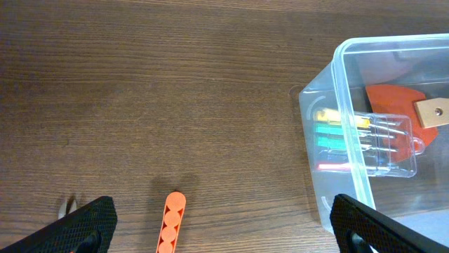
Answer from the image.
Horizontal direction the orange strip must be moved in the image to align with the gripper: right.
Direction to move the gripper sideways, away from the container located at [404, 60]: left.
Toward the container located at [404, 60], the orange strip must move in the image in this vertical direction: up.
